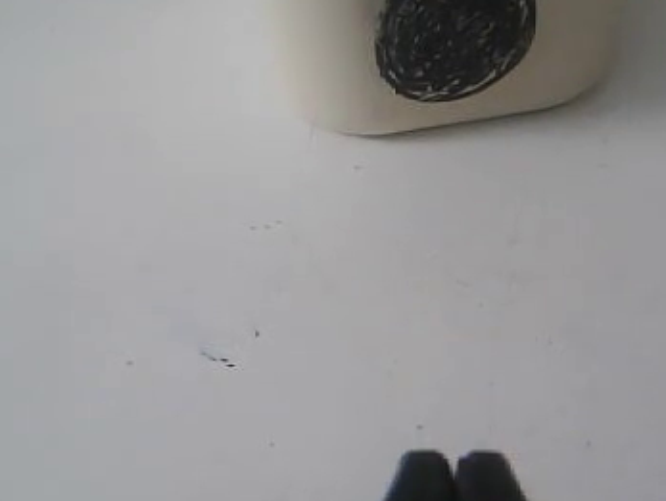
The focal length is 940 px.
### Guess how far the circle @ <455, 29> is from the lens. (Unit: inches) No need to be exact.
Maybe 15 in.

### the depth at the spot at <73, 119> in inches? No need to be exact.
The depth is 18 in.

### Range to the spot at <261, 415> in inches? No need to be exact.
12 in from the camera.

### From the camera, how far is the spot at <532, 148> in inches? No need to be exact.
Looks like 16 in.

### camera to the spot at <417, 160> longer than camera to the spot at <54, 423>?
Yes.

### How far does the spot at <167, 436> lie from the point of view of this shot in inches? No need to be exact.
It's 12 in away.

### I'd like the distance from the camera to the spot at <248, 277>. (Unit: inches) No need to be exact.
The depth is 14 in.

